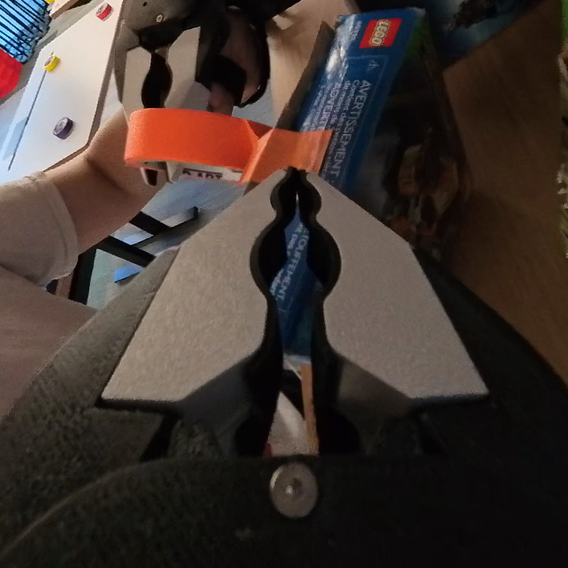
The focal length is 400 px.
### Hey, which is nearer the camera, the tape at pixel x=290, y=143 or point x=104, y=510?
[A] point x=104, y=510
[B] the tape at pixel x=290, y=143
A

### At what distance from the camera does point x=467, y=50 appear?
[A] 0.173 m
[B] 0.101 m
[C] 0.508 m
[D] 0.296 m
D

### Distance of point x=121, y=527 from the lens?
[A] 0.026 m
[B] 0.054 m
[C] 0.038 m
B

### What's the range from the camera to point x=227, y=94?
[A] 0.178 m
[B] 0.118 m
[C] 0.268 m
C

### Which is at less depth: point x=5, y=430 or point x=359, y=76?
[A] point x=5, y=430
[B] point x=359, y=76
A

### distance from camera to point x=36, y=185?
[A] 0.442 m
[B] 0.900 m
A

